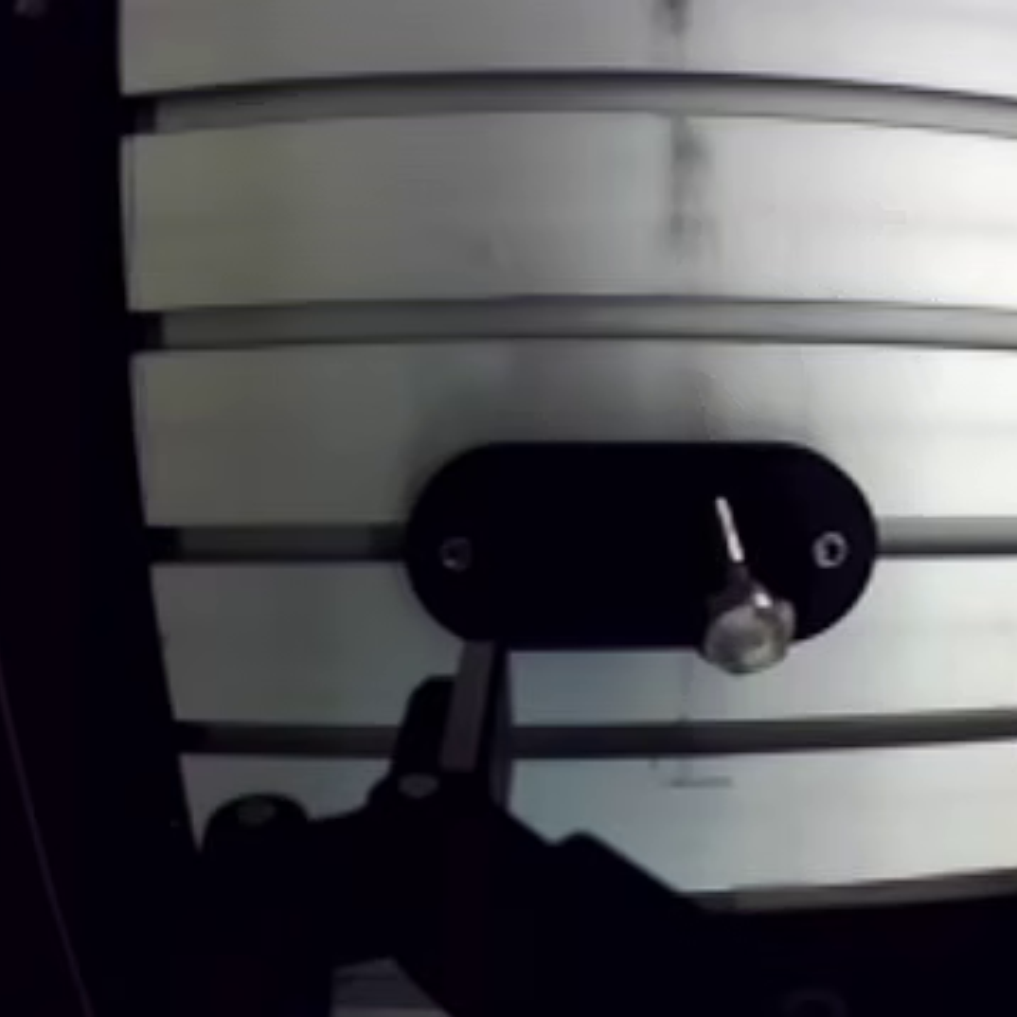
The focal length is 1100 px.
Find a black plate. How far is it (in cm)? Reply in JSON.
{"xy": [524, 546], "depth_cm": 23.1}
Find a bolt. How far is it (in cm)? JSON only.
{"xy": [742, 612], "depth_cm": 19.5}
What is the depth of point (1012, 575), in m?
0.253
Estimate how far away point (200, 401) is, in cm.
23.4
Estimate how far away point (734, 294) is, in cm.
23.2
